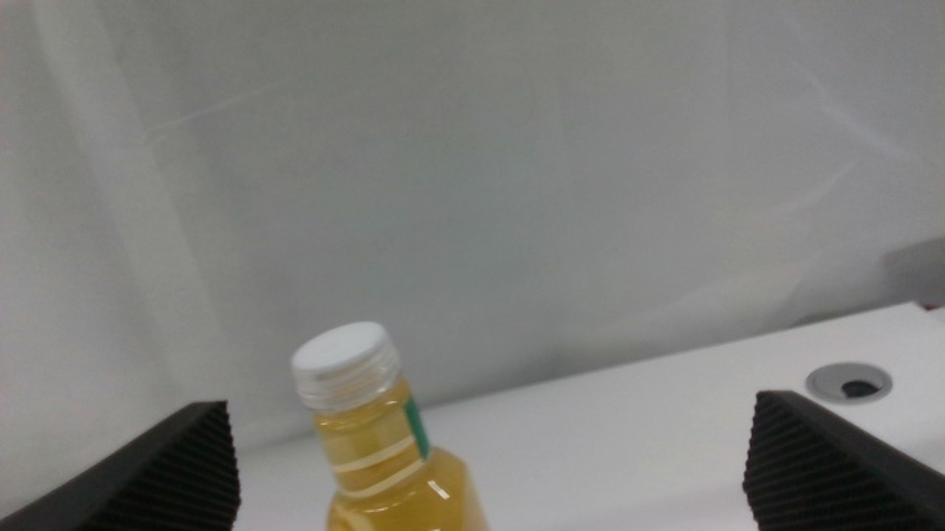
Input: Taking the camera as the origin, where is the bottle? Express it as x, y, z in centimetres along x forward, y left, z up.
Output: (25.1, 2.1, -8.4)
